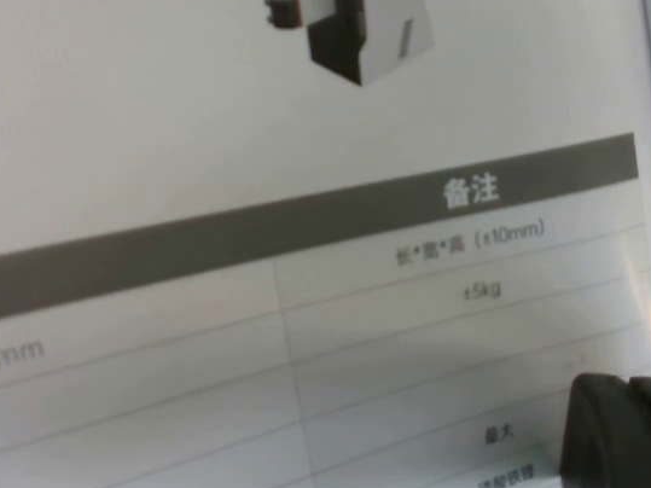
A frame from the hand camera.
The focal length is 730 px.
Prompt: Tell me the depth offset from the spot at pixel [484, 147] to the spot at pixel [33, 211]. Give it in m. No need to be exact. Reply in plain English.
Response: That's about -0.03 m.

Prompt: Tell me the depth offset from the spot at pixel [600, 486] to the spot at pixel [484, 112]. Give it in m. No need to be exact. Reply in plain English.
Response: That's about 0.04 m.

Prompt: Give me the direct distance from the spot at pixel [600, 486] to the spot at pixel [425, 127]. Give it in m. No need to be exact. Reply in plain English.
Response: Roughly 0.07 m in a straight line.

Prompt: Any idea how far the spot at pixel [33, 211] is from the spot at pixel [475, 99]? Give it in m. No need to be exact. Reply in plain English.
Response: I'd say 0.08 m.

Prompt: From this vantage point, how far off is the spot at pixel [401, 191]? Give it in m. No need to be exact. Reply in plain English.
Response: Approximately 0.13 m.

